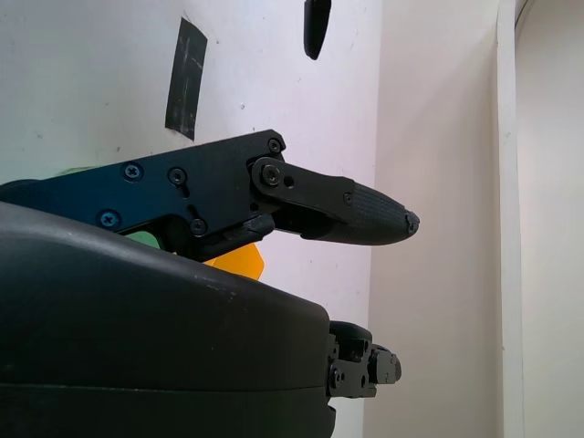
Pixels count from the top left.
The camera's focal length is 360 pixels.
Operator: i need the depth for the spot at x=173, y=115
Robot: 10 inches
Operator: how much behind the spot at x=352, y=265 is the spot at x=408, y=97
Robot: 6 inches
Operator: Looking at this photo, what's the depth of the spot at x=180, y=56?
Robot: 10 inches
